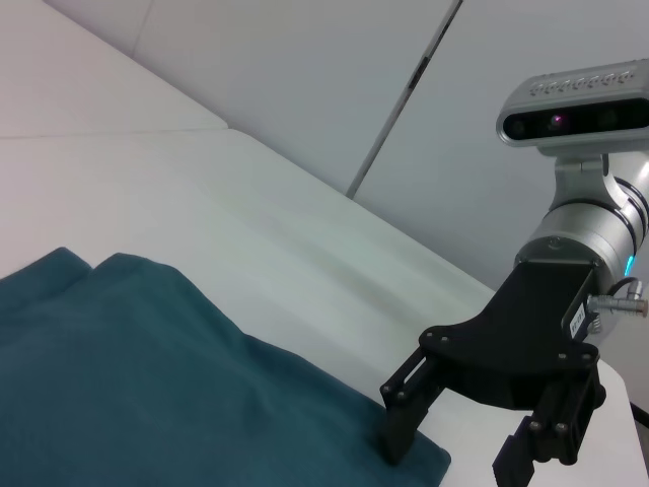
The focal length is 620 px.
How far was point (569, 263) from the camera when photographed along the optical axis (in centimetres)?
36.7

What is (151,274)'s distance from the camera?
1.372 feet

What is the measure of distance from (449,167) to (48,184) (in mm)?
483

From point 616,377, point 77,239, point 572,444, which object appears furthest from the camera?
point 616,377

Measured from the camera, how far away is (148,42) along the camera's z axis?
873 mm

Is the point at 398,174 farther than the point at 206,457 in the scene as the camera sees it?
Yes

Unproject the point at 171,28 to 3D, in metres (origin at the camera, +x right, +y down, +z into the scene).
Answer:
(-0.199, -0.299, 0.852)

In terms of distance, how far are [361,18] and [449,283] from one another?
0.336m

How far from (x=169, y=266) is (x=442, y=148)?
1.450ft

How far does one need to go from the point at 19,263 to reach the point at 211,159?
340 mm

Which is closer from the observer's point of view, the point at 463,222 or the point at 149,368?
the point at 149,368

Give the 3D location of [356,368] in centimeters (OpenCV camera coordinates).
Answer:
(2.8, 8.7, 44.4)

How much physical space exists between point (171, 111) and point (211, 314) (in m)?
0.428

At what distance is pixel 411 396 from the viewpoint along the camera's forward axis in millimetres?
327

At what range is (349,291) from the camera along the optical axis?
55.4 cm

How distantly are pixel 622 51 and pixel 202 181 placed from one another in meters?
0.468

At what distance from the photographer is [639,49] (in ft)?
2.178

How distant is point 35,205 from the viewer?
42.4 centimetres

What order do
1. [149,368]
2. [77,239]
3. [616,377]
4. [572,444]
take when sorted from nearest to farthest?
[572,444] → [149,368] → [77,239] → [616,377]

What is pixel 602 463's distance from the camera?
50.6cm

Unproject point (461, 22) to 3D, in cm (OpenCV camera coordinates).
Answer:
(16.6, -25.9, 71.8)

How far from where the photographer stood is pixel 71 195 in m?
0.461

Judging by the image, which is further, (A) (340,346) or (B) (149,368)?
(A) (340,346)
